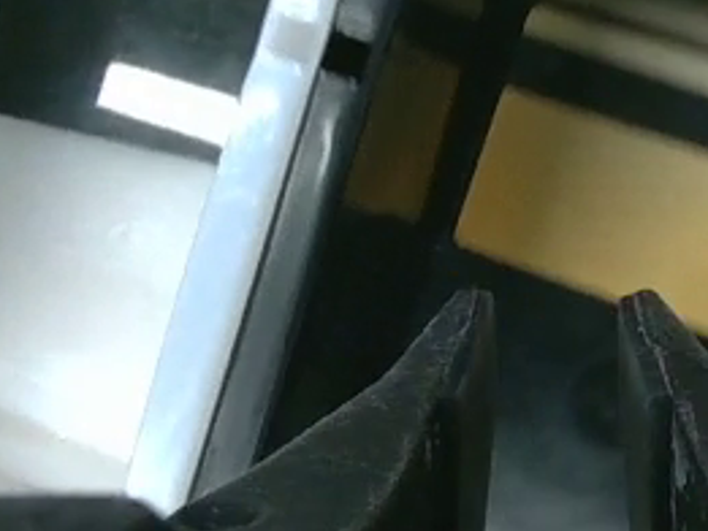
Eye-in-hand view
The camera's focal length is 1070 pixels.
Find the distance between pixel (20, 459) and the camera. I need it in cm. Around 27.6cm.
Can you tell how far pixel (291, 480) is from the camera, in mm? Around 85mm.
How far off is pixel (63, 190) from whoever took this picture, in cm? Around 26.6cm.
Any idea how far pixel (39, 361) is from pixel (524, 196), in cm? Around 12.4cm.
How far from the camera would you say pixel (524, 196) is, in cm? Around 22.9cm.
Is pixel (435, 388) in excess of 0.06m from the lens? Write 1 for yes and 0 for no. 1
